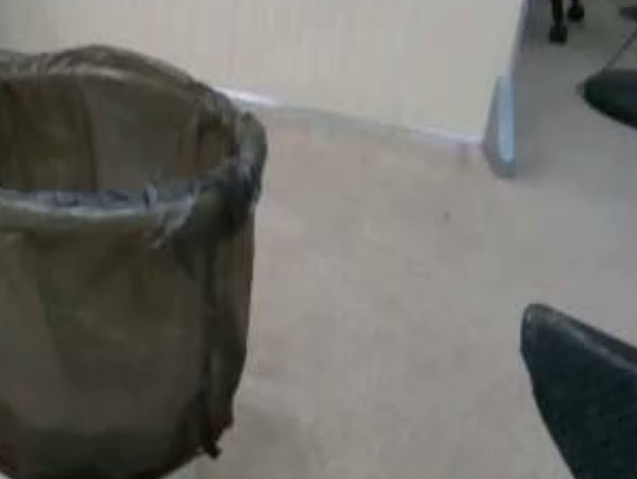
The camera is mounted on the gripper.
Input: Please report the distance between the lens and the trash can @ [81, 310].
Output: 0.388 m.
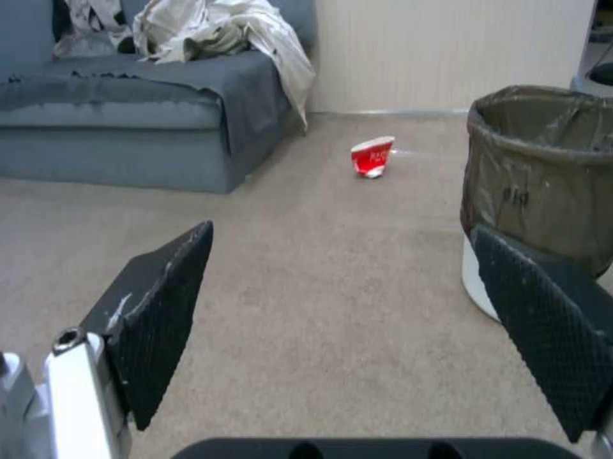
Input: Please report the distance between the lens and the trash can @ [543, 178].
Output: 0.408 m.
